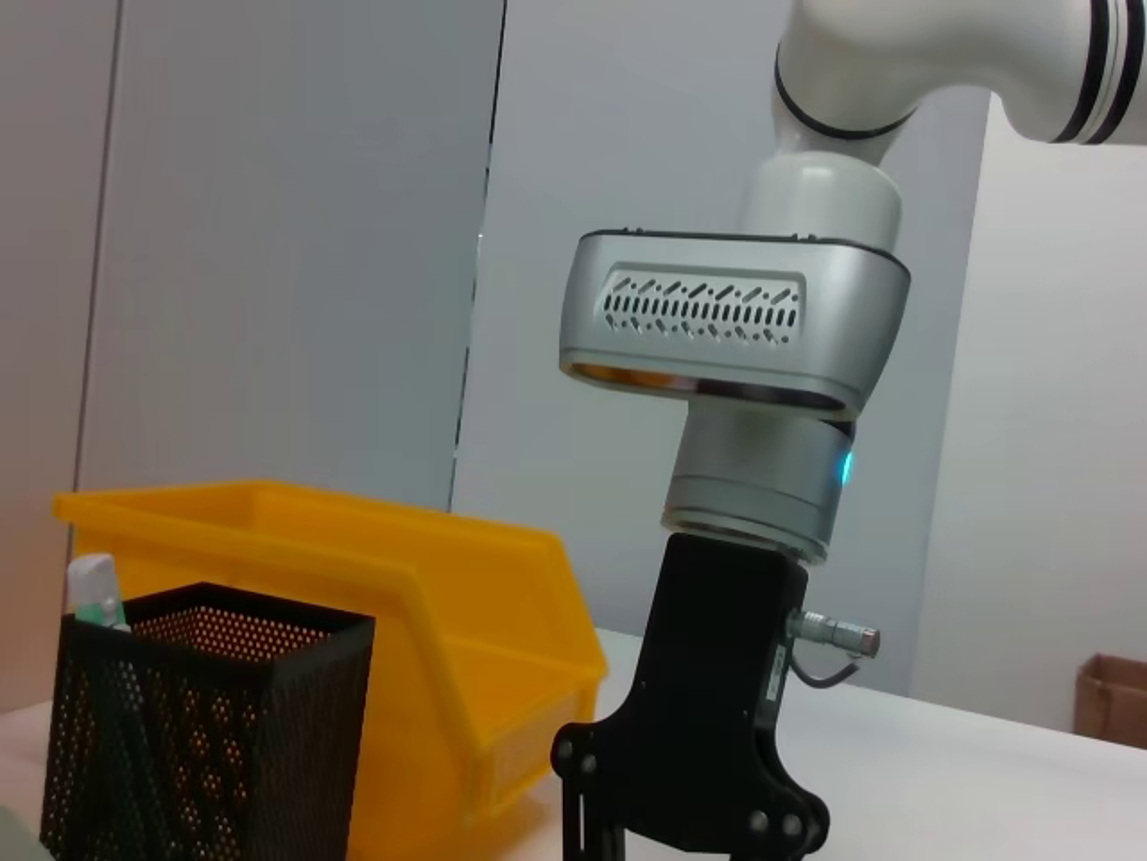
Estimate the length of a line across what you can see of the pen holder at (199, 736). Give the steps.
True span: about 9.7 cm
Opposite edges: (52, 714), (359, 745)
Span in pixels = sqrt((359 - 52)^2 + (745 - 714)^2) = 309 px
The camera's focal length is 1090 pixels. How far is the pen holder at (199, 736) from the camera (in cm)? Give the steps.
Distance from the camera = focal length * true span / span in pixels = 1090 * 9.7 / 309 = 34.2 cm
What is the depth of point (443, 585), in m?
0.551
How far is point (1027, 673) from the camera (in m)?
2.590
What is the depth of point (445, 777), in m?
0.414
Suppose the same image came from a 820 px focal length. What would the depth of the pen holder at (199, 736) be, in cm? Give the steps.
Distance from the camera = focal length * true span / span in pixels = 820 * 9.7 / 309 = 25.7 cm
